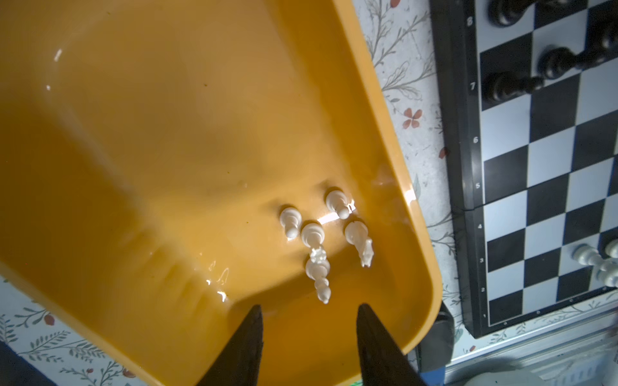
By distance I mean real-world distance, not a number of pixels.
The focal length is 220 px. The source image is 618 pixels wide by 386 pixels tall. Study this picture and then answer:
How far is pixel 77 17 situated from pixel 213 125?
75mm

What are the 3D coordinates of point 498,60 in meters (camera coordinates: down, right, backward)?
(-0.072, 0.110, -0.126)

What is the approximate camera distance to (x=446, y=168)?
164mm

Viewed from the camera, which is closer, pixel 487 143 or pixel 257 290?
pixel 487 143

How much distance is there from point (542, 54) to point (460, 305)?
0.203 m

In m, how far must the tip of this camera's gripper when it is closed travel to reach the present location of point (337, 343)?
0.073

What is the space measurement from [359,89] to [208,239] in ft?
0.461

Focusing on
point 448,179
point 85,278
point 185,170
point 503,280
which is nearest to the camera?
point 85,278

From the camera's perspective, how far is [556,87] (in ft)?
0.443

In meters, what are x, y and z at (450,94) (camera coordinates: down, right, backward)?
(-0.058, 0.088, -0.136)

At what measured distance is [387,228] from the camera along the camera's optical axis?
0.142m

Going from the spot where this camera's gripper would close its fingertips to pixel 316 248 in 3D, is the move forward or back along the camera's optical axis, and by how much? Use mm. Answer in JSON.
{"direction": "forward", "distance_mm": 49}

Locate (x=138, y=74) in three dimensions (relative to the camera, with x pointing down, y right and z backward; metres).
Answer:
(-0.062, -0.096, -0.122)

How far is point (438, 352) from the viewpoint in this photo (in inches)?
5.80

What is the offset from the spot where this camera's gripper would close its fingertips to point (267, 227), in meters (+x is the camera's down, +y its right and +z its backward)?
(-0.027, -0.030, -0.067)

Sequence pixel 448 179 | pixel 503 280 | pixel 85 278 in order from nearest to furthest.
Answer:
pixel 85 278 < pixel 448 179 < pixel 503 280

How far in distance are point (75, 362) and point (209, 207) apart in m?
0.196

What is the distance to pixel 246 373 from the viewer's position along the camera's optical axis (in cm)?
7.2

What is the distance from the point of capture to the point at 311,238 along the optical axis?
15.5 cm

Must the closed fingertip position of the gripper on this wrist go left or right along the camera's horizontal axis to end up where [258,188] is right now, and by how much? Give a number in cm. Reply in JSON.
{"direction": "left", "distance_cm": 3.4}

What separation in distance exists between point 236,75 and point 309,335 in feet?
0.561

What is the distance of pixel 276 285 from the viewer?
18.1 centimetres

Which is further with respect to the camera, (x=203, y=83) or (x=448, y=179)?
(x=448, y=179)

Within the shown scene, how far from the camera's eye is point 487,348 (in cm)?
24.5

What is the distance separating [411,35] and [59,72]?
19.9 centimetres

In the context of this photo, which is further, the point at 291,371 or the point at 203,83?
the point at 291,371

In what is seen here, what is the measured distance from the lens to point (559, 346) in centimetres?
25.6
